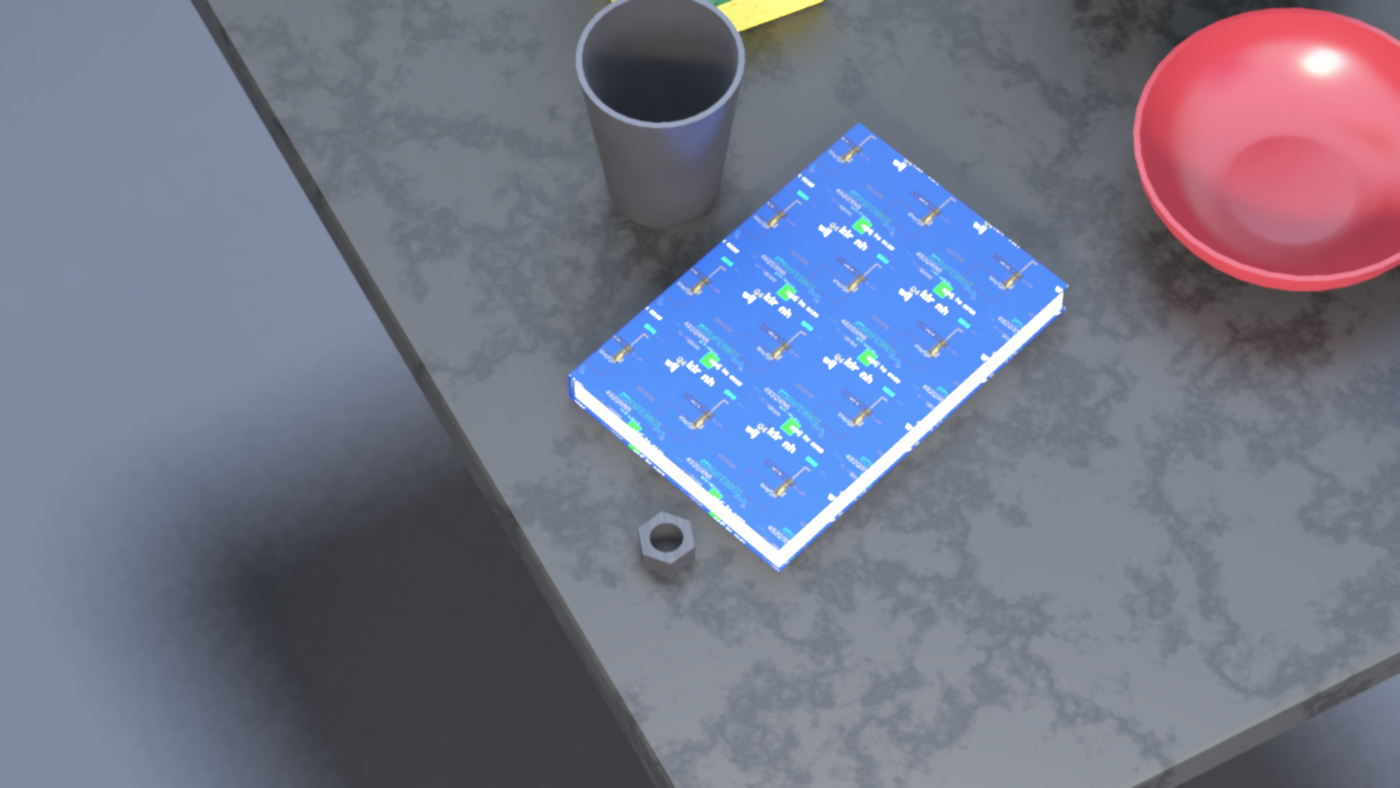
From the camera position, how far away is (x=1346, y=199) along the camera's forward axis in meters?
2.20

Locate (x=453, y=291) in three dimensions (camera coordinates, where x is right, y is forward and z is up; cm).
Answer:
(-12.6, 218.3, 5.2)

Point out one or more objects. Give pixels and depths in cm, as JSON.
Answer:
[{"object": "book", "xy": [817, 345], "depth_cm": 213.8}, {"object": "bowl", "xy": [1278, 148], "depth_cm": 221.8}]

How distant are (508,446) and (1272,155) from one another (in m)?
0.43

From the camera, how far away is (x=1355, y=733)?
2906 millimetres

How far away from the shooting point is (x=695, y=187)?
7.119ft

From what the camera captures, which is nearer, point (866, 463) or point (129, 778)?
point (866, 463)

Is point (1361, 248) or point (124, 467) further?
point (124, 467)

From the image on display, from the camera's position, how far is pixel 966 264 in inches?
85.12

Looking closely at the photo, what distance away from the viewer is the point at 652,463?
2128 millimetres

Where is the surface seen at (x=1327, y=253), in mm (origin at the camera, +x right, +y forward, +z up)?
(320, 2184, 72)

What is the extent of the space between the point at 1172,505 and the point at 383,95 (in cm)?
47.1

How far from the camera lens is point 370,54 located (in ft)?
7.41

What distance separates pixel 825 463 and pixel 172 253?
111.5 cm

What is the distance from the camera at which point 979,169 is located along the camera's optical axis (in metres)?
2.22

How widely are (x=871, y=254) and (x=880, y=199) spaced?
0.03 meters

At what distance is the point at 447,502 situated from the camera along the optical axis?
3006 millimetres
